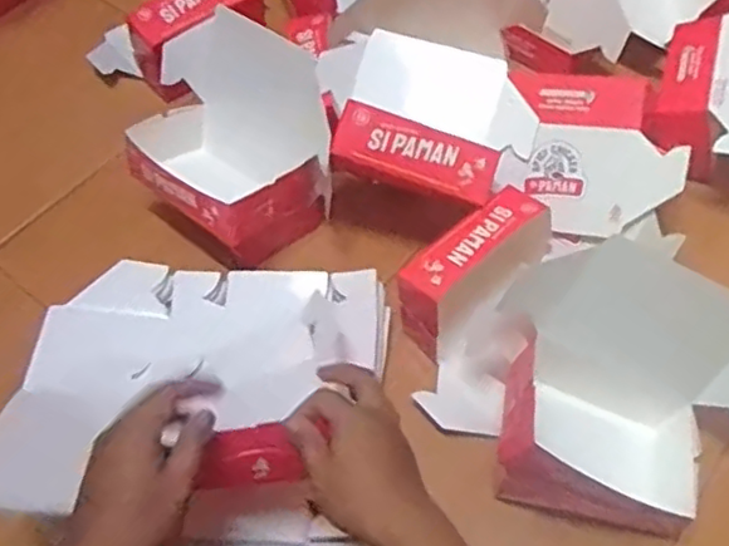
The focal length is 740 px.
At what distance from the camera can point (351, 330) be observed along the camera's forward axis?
767 millimetres

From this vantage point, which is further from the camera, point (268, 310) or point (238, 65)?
point (238, 65)

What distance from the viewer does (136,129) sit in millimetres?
851

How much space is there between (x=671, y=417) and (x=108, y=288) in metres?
0.596

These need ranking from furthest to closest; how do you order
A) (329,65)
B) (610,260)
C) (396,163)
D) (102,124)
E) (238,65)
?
(102,124) > (238,65) > (329,65) > (396,163) > (610,260)

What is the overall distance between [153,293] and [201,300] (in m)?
0.052

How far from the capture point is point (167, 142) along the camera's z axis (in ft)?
2.924

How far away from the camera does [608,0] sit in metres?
0.938

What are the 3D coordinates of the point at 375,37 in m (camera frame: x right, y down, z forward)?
(0.013, -0.281, 0.880)

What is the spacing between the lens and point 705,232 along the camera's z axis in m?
0.858

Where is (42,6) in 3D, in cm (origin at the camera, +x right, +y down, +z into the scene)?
(-51.6, -42.7, 121.5)

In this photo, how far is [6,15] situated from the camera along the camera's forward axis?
1183mm

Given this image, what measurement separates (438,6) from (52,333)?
60.9 cm

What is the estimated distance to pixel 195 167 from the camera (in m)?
1.042

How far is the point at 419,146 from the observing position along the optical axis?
0.762 metres

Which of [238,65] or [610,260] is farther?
[238,65]

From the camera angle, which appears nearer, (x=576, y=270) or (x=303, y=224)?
(x=576, y=270)

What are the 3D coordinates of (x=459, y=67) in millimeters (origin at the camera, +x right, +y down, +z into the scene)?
(114, -247, 883)

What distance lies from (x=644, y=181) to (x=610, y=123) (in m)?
0.076

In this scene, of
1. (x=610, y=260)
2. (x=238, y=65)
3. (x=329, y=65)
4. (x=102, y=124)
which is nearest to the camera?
(x=610, y=260)

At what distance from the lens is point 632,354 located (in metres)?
0.702

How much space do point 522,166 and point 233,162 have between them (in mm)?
421

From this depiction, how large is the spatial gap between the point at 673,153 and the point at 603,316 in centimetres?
23.0
